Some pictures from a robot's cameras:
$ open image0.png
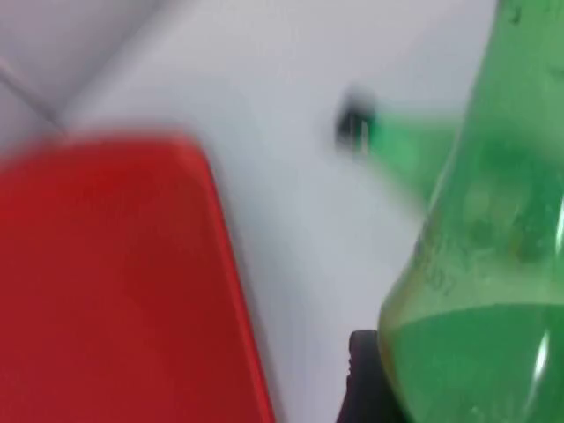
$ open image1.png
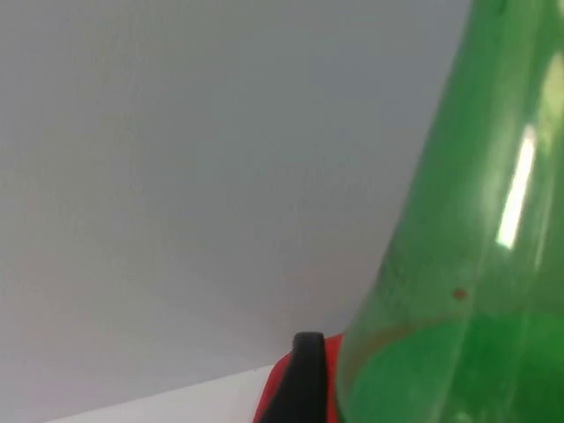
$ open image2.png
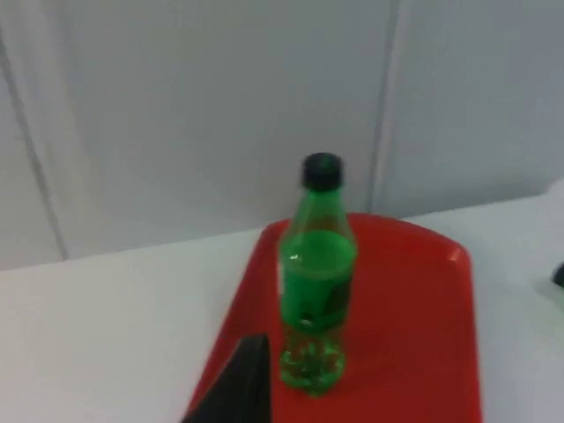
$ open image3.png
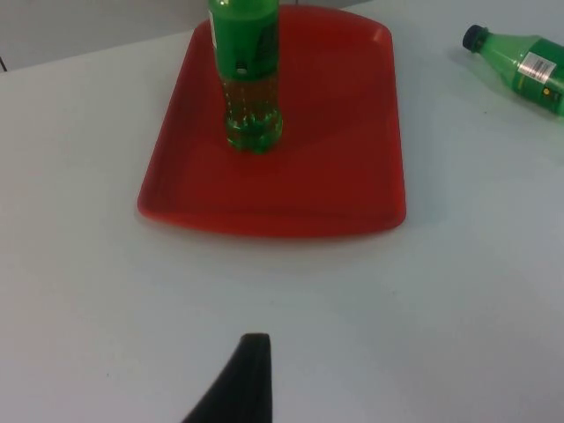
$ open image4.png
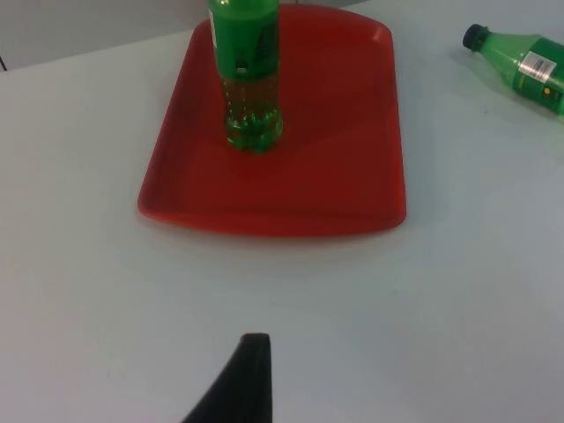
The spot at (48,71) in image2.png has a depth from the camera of 52.7 cm.
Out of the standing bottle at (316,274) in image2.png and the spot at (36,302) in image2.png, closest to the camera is the standing bottle at (316,274) in image2.png.
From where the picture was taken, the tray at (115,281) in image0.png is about 37.8 cm away.
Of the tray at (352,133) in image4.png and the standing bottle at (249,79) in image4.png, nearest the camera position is the standing bottle.
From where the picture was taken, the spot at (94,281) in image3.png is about 47.3 cm away.
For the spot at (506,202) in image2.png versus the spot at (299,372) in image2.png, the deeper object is the spot at (506,202) in image2.png.
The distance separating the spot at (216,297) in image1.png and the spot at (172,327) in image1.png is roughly 3.2 cm.
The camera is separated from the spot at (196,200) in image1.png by 30.3 cm.
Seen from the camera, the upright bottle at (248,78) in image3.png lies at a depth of 49.7 cm.
